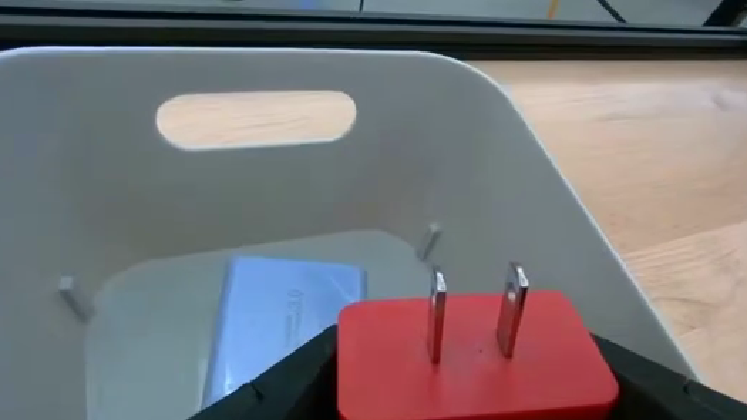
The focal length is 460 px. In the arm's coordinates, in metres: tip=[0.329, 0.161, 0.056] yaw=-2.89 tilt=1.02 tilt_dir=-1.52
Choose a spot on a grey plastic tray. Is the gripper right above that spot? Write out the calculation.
Grey plastic tray: pixel (74, 167)
Going straight down, the gripper lands at: (447, 338)
Offset right in the picture ≈ -0.098 m
Offset up in the picture ≈ 0.042 m
Picture right, in the arm's axes = (cos(yaw), sin(yaw)) = (cos(-2.89), sin(-2.89)) = (-0.969, -0.249)
Picture up, in the arm's axes = (-sin(yaw), cos(yaw)) = (0.249, -0.969)
Move = offset right · picture right + offset up · picture up = -0.098 · (-0.969, -0.249) + 0.042 · (0.249, -0.969) = (0.105, -0.016) m
New position = tip + move = (0.329, 0.161) + (0.105, -0.016) = (0.434, 0.145) m
Distance to move = √(0.105² + (-0.016)²) = 0.106 m
Lined up (within 0.02 m)? 0.106 ≥ 0.02, so no
